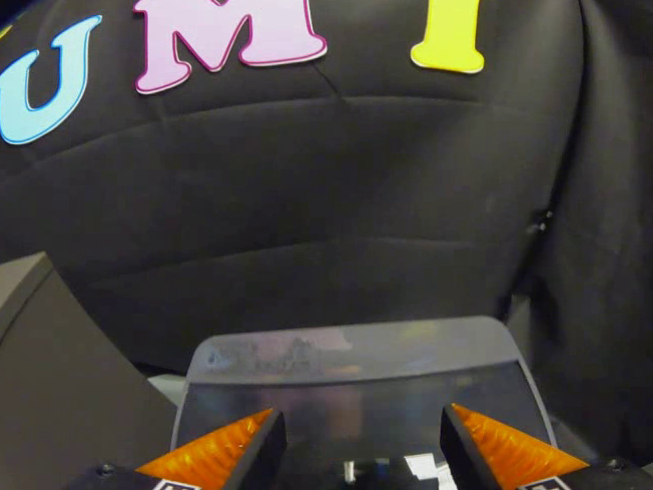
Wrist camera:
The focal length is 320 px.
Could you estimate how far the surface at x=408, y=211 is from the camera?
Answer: 701 mm
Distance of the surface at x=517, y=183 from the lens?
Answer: 681 mm
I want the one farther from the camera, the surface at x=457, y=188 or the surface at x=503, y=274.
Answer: The surface at x=503, y=274
